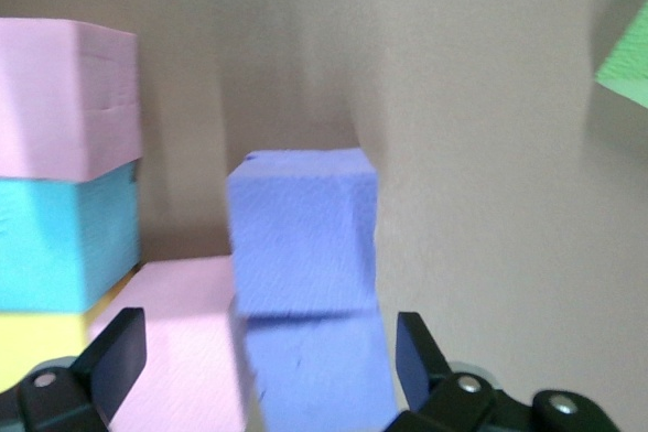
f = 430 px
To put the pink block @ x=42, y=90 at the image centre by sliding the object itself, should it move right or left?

Right

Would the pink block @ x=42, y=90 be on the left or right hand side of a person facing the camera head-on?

Right

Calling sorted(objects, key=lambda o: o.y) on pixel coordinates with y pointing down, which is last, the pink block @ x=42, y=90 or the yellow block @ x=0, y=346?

The yellow block

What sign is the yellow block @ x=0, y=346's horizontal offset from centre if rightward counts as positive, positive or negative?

Negative

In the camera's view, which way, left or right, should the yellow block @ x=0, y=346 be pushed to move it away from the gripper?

Left

